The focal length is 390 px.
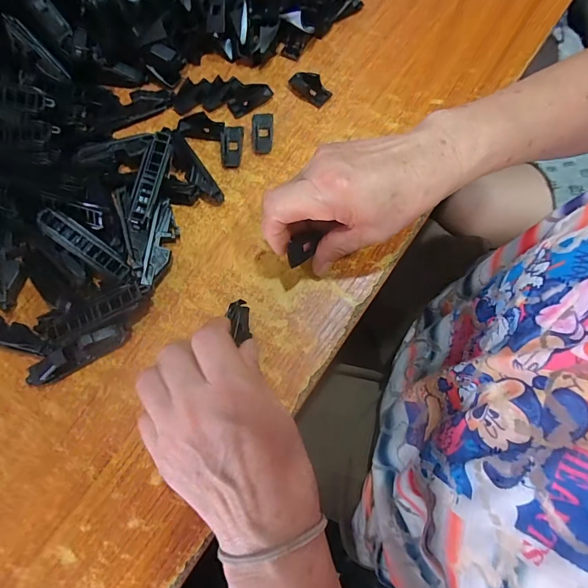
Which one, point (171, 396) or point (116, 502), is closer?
point (171, 396)

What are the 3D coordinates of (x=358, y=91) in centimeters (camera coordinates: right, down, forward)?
(6.0, -18.8, 36.2)

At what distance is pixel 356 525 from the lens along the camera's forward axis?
38.7 cm

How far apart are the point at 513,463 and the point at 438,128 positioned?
20.2 centimetres

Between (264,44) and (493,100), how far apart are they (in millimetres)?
214

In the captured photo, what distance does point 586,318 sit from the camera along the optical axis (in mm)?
196

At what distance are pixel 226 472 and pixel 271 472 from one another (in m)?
0.02

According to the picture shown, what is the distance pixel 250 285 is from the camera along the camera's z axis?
0.31 metres

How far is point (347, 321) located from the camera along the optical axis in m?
0.30

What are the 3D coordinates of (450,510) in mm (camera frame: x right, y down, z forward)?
(90, 124, 224)

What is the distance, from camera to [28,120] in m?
0.33

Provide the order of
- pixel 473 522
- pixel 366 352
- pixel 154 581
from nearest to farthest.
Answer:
pixel 473 522, pixel 154 581, pixel 366 352

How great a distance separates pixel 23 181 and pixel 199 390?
244 millimetres

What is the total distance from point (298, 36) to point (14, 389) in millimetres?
396

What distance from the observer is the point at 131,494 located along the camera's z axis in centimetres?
26.9

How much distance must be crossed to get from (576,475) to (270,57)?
0.40m

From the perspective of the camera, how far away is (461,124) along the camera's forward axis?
9.89 inches

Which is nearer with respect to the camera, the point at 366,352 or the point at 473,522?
the point at 473,522

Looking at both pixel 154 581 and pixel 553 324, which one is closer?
pixel 553 324

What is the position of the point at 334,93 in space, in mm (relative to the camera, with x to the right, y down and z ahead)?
(37, -186, 362)

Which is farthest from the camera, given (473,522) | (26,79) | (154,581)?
(26,79)

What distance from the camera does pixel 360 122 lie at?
353 mm

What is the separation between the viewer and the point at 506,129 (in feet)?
0.82
